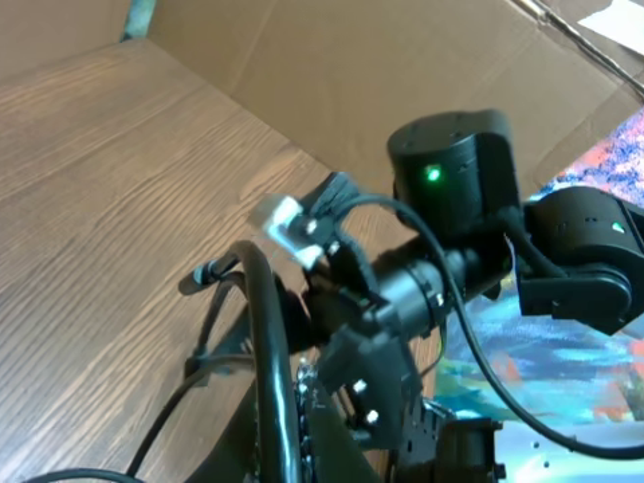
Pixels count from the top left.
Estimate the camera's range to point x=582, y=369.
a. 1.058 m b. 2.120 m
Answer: a.
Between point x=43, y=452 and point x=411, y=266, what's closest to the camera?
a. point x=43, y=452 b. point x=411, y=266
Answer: b.
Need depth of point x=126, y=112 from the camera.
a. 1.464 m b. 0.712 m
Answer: b.
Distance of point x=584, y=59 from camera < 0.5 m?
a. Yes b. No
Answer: b.
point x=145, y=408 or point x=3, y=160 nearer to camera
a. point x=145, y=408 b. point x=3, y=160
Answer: a.
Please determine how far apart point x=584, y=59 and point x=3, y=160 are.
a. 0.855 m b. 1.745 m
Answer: a.
